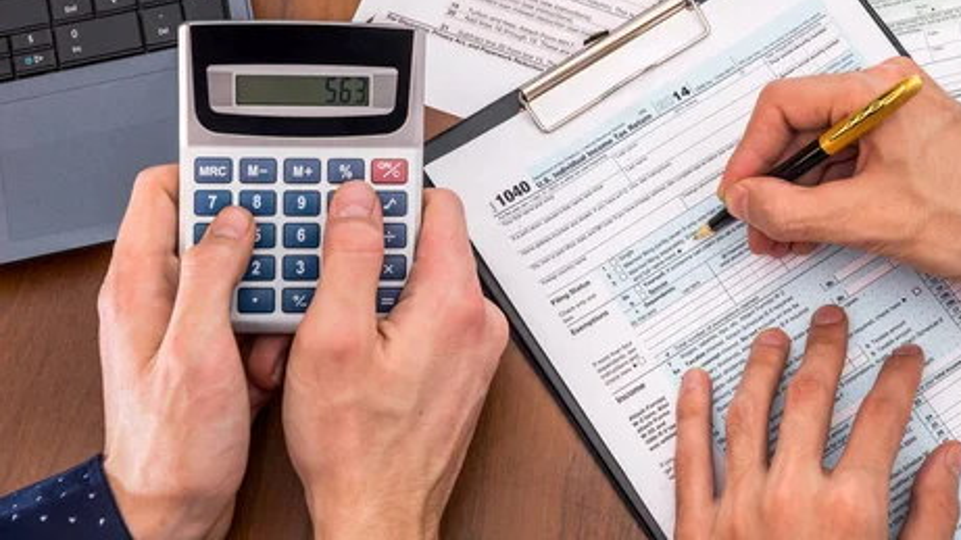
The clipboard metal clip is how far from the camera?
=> About 87.5 cm.
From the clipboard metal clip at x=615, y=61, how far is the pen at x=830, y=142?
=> About 12.4 cm.
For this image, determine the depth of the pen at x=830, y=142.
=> About 81.6 cm.
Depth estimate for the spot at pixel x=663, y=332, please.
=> About 84.7 cm.
